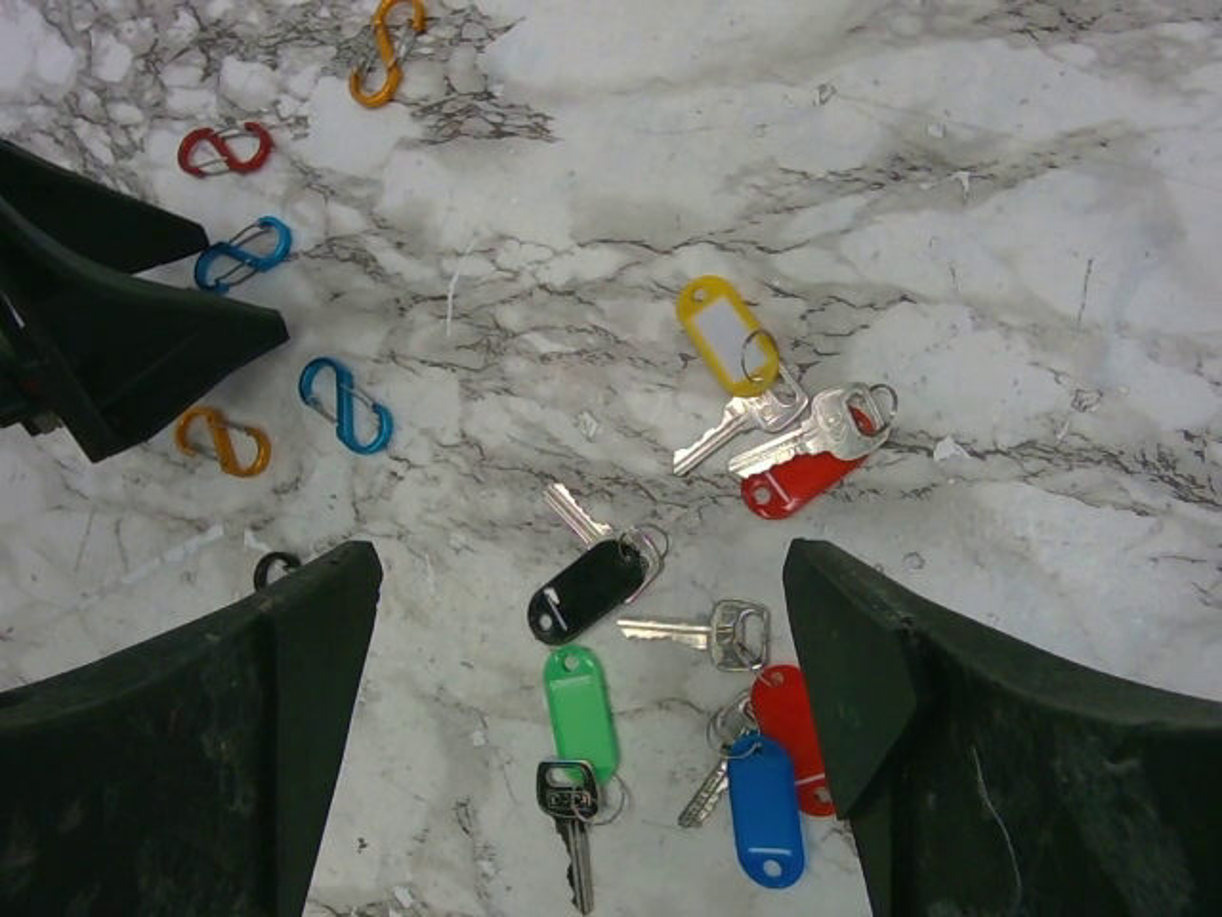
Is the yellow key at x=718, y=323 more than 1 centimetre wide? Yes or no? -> Yes
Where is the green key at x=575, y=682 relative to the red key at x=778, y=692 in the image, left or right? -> left
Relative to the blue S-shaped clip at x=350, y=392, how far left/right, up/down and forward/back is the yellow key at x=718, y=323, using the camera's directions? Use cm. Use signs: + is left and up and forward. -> -14.5, 2.0, -4.3
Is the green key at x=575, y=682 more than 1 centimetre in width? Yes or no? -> Yes
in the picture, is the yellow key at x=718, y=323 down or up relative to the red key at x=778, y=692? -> up
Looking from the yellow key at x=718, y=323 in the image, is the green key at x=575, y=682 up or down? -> down
